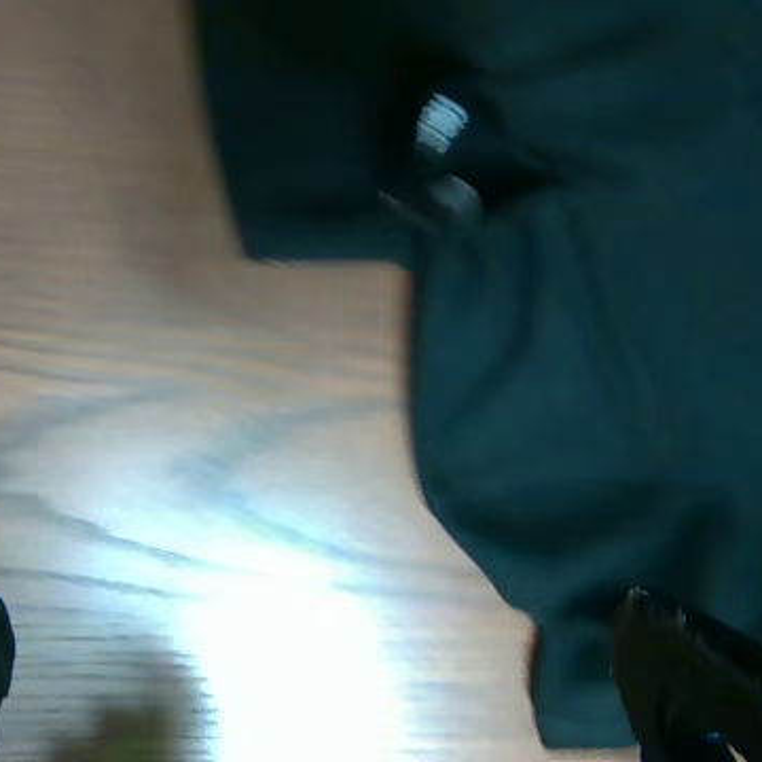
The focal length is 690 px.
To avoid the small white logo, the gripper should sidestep left.
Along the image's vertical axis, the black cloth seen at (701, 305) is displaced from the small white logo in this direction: down.
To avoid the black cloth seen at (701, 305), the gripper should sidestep left.
